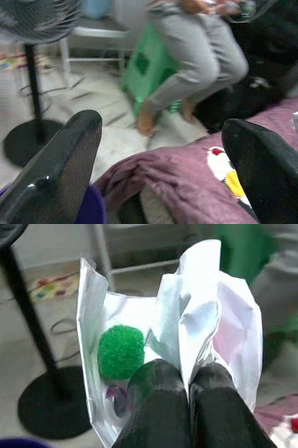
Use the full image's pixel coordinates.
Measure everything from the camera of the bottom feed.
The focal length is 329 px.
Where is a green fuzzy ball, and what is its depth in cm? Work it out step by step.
Position in the image: (121, 352)
Endpoints: (120, 324), (120, 379)
Span in the image = 379 - 324 = 55 px
Actual span ≈ 1.9 cm
Distance = focal length · actual span / span in the image = 329 · 1.9 / 55 = 11.4 cm
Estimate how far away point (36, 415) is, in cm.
96.3
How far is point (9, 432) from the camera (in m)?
0.959
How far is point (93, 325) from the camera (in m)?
0.116
